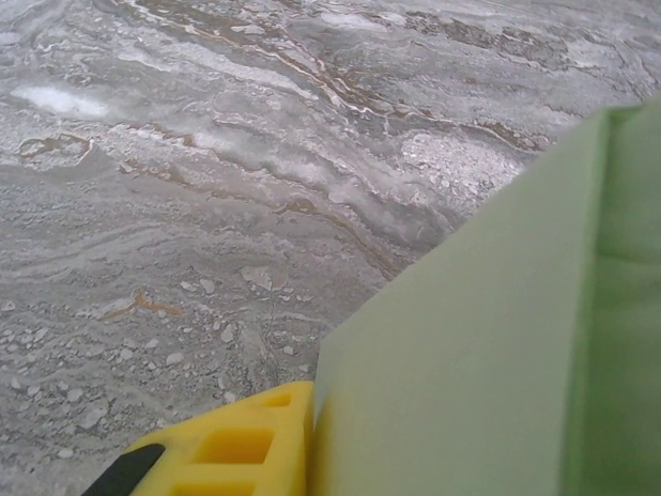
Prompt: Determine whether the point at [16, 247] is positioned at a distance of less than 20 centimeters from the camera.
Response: Yep.

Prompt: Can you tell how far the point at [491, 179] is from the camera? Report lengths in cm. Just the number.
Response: 18.8

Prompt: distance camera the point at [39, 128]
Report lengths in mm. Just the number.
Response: 149

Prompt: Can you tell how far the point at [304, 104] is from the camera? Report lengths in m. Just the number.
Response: 0.188

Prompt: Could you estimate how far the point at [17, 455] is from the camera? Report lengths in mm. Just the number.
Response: 96

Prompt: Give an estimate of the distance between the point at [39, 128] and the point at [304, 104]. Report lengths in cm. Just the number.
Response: 10.3

